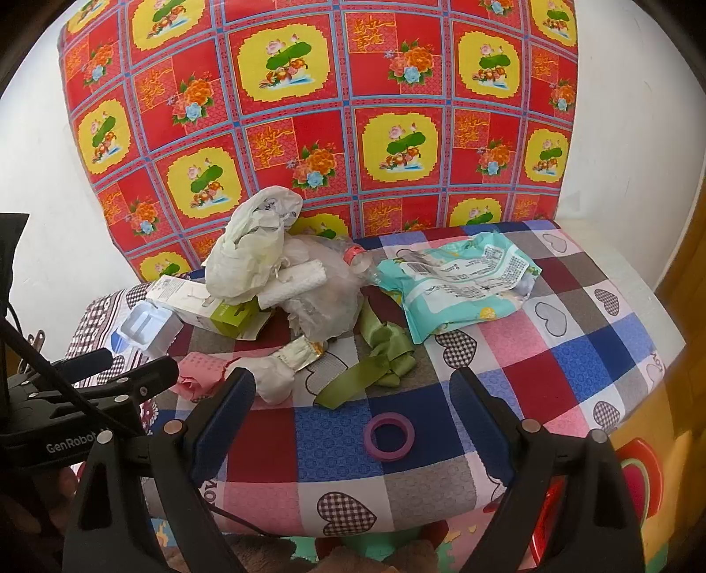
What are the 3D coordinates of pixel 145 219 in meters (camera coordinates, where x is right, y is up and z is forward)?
(-0.345, 0.126, 0.338)

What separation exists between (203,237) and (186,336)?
6.72 inches

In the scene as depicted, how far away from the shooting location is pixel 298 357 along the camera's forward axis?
0.29 m

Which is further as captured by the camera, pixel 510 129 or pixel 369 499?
pixel 510 129

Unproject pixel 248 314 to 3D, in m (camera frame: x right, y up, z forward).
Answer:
(-0.123, -0.022, 0.298)

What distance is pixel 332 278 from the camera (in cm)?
30.5

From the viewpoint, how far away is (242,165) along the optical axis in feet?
1.08

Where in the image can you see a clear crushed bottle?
(353, 264)

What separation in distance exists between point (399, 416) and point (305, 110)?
1.218ft

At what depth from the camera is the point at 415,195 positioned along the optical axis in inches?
16.07

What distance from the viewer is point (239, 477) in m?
0.20

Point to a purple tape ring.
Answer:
(390, 436)

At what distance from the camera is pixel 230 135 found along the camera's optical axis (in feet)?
0.96

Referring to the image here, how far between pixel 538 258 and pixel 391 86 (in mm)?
348

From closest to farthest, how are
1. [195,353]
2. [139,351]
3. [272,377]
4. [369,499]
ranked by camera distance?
[369,499], [272,377], [195,353], [139,351]

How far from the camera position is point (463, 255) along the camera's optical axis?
36.6 cm

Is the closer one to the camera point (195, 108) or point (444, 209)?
point (195, 108)

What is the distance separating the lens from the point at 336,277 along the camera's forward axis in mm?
309

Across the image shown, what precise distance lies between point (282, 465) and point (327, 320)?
5.81 inches
